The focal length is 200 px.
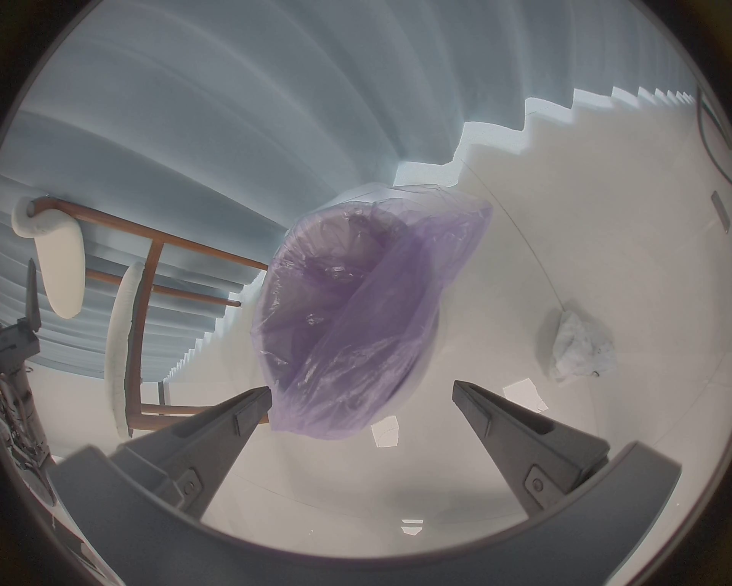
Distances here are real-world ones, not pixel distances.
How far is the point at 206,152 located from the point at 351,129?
0.258 m

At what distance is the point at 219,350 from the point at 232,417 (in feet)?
3.465

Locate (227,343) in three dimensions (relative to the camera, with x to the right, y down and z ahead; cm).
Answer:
(-64.4, 22.9, 79.2)

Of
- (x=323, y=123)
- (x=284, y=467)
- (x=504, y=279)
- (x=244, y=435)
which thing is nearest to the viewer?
(x=244, y=435)

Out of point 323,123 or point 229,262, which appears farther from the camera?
point 229,262

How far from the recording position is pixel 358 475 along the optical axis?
1.181 ft

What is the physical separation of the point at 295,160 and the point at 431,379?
1.704 feet

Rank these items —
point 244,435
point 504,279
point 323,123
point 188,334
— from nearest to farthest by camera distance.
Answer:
point 244,435, point 323,123, point 504,279, point 188,334

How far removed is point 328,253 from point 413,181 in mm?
343

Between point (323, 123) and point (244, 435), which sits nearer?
point (244, 435)

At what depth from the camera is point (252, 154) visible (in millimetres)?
296

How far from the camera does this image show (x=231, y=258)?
1.462 ft

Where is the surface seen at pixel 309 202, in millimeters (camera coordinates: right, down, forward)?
(-137, -223, 446)

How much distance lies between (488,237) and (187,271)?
83.6 cm

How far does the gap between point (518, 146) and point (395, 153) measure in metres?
0.300

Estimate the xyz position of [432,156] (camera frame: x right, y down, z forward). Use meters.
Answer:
(0.146, -0.299, 0.365)

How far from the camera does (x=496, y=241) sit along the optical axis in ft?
1.085

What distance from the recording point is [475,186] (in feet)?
1.216

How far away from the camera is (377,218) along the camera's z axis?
0.598ft

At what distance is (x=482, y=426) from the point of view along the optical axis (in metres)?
0.067

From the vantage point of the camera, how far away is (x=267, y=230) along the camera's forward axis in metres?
0.504

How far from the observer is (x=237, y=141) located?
26.3 centimetres
